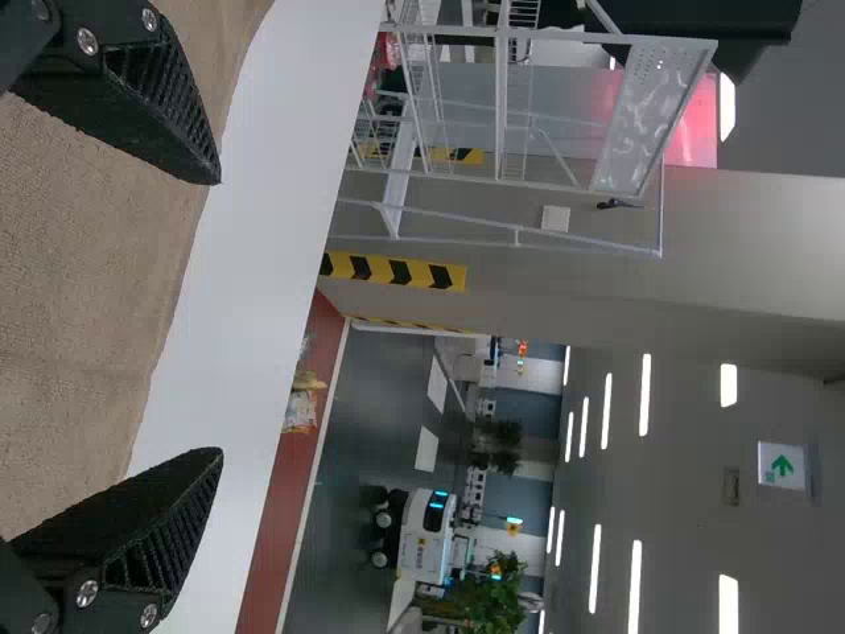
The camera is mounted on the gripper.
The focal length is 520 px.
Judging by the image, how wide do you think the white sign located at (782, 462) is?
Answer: 24 cm
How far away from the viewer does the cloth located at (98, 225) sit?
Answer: 31 cm
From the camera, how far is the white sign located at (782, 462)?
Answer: 275 cm
